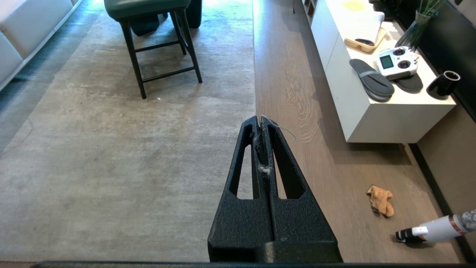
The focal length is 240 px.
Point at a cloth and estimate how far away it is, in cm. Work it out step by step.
Position in the image: (380, 195)
Opposite edges: (376, 212), (387, 190)
Size in pixels = √((387 - 376)² + (212 - 190)²) = 25 px
True size ≈ 12.0 cm
Depth = focal length × true size / size in pixels = 240 × 12.0 / 25 = 115.2 cm
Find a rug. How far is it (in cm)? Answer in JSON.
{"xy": [130, 149], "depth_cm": 138.4}
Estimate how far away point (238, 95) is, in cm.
164.8
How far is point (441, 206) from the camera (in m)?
1.160
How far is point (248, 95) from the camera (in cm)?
164.3
